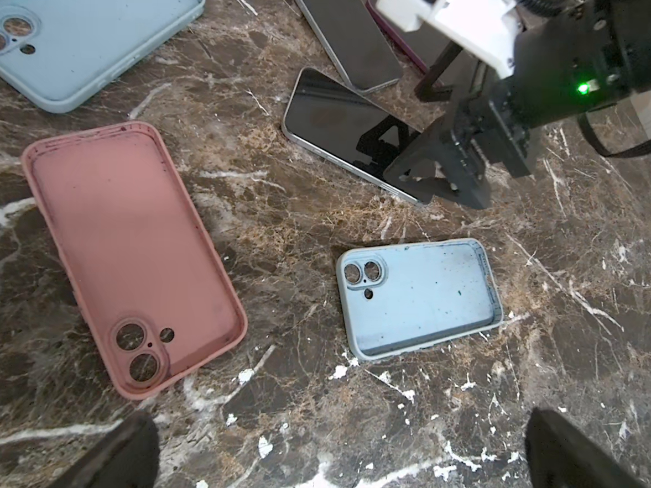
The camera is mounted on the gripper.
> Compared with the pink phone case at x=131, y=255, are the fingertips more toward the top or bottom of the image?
bottom
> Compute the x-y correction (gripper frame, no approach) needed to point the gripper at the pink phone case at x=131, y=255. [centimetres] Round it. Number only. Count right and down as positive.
-12, 3
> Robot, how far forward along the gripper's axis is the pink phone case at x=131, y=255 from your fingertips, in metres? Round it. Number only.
0.13
